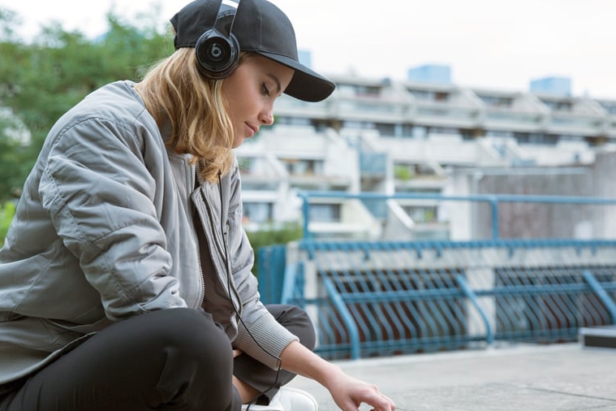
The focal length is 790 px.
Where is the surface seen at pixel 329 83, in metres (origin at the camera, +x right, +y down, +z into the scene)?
(0.06, -0.35, 2.27)

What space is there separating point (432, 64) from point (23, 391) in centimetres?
6655

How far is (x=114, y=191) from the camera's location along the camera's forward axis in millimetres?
1757

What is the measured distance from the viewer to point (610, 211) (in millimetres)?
11101

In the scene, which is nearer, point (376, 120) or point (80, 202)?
point (80, 202)

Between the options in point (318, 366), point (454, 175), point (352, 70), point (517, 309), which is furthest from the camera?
point (352, 70)

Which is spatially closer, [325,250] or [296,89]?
[296,89]

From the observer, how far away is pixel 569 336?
321 inches

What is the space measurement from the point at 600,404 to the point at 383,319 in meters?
4.37

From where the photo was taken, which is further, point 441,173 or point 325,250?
point 441,173

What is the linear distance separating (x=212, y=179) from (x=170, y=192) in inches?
6.0

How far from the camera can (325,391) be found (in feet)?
12.6

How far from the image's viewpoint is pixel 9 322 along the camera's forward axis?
188cm

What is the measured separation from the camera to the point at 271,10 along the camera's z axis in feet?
6.91

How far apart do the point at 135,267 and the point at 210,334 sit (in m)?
0.22

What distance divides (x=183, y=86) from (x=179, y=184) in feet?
0.83

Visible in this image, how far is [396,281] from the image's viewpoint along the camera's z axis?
7.55 meters

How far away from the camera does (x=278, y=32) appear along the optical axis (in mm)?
2089

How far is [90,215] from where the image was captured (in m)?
1.74

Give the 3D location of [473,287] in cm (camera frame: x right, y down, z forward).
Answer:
(179, 88, 858)

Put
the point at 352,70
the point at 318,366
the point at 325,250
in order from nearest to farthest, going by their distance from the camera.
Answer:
the point at 318,366
the point at 325,250
the point at 352,70

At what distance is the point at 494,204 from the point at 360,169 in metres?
35.8

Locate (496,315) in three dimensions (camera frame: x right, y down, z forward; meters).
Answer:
(2.14, 1.25, 9.05)
